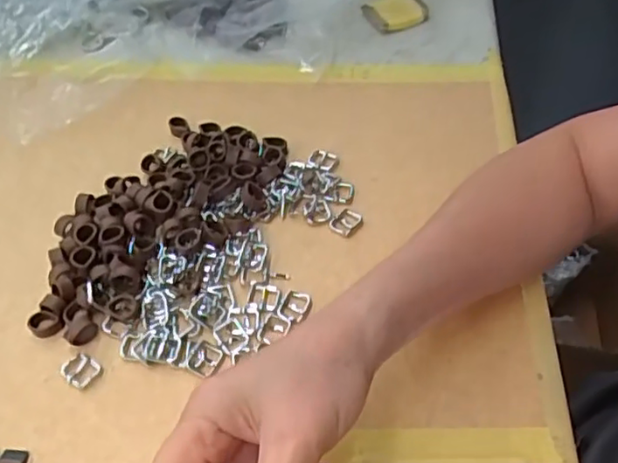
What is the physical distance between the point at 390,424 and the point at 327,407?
99 mm

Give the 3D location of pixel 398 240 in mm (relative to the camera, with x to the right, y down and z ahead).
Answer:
(67, 8, 450)

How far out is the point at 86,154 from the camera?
1.674 ft

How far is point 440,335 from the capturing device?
0.387m

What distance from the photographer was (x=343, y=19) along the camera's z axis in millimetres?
598

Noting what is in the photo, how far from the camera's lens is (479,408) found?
1.165 ft

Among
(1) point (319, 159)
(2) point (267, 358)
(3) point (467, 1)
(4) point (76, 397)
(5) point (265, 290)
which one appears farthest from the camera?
(3) point (467, 1)

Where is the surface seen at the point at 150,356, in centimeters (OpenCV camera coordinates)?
(-10.0, 8.1, 38.5)

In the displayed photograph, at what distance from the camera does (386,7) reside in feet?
2.030

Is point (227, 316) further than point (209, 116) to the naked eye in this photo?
No

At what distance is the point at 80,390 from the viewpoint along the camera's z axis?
37.7 centimetres

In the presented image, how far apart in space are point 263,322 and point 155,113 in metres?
0.232

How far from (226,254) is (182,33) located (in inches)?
10.52

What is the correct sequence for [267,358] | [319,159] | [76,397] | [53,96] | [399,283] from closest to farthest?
1. [267,358]
2. [399,283]
3. [76,397]
4. [319,159]
5. [53,96]

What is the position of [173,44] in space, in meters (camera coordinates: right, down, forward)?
(-0.125, -0.171, 0.591)

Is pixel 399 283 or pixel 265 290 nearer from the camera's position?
pixel 399 283

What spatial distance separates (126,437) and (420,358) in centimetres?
18.6

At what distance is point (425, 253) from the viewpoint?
13.43 inches

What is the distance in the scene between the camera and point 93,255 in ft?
1.387

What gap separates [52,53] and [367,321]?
1.458 ft

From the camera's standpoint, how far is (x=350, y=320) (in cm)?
29.6

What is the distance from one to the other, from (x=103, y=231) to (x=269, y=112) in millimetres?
178

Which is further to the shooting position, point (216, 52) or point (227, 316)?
point (216, 52)
